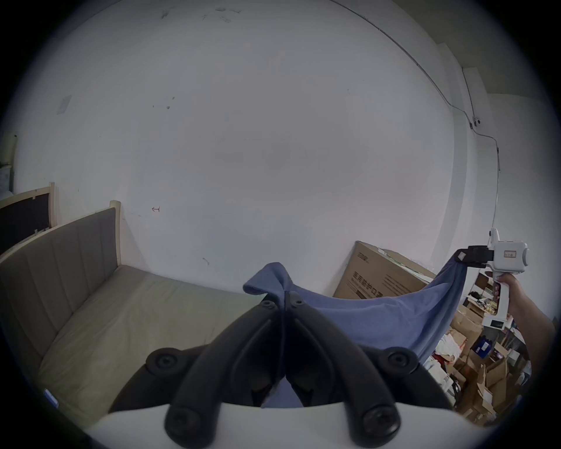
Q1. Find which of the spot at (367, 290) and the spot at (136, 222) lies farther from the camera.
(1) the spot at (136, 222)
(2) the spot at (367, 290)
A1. (2)

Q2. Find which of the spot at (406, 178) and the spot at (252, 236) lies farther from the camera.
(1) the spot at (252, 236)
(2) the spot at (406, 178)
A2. (2)

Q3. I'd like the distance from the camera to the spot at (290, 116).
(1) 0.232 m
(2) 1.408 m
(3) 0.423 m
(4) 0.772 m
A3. (4)

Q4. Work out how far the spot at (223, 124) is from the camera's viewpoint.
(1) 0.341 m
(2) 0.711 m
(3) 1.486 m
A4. (2)

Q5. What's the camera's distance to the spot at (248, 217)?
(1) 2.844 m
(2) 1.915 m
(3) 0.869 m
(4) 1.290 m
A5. (3)

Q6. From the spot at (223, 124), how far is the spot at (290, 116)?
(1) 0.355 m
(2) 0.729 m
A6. (1)

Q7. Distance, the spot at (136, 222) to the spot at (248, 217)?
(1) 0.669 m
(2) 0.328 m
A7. (1)

